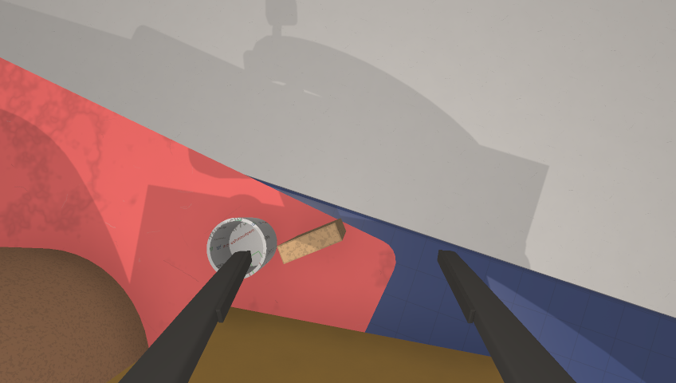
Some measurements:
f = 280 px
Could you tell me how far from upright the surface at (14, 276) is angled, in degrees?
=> 9 degrees
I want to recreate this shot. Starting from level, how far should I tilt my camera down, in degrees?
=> 85 degrees
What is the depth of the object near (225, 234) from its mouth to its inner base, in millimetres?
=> 28mm
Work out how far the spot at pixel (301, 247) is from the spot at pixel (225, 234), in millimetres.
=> 86mm
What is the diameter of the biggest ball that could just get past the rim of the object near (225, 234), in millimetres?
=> 39mm
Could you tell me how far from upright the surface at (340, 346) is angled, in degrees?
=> 0 degrees
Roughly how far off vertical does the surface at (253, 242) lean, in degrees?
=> 90 degrees
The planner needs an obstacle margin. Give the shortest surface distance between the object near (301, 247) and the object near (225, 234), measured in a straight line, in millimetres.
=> 17mm
